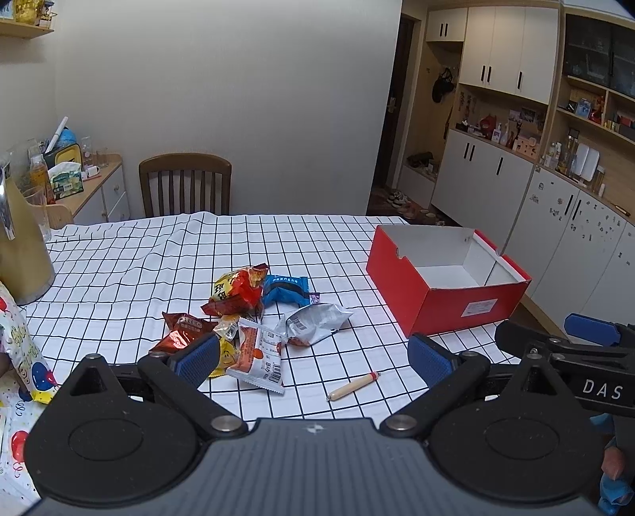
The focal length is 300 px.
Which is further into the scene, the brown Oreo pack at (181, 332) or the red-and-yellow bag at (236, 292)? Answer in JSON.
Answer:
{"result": "red-and-yellow bag"}
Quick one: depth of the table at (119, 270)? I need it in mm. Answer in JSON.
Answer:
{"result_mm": 501}
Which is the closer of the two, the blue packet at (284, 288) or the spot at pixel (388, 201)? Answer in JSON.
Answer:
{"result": "blue packet at (284, 288)"}
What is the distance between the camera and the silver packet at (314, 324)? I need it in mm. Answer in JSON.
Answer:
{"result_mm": 448}
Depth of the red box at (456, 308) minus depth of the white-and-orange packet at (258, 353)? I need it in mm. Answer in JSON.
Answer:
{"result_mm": 81}
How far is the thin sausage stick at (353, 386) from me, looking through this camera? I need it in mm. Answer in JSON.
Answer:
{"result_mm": 367}
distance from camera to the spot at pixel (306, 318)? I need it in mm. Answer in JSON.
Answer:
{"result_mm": 442}
